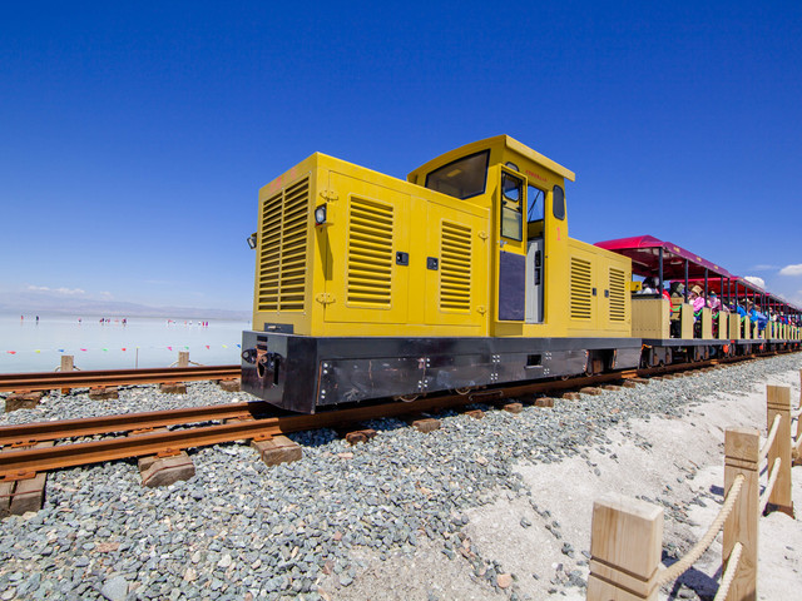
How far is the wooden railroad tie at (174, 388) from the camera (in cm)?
573.8
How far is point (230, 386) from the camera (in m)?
6.07
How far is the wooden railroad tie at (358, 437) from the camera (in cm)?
387.7
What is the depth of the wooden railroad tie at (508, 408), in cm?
531.2
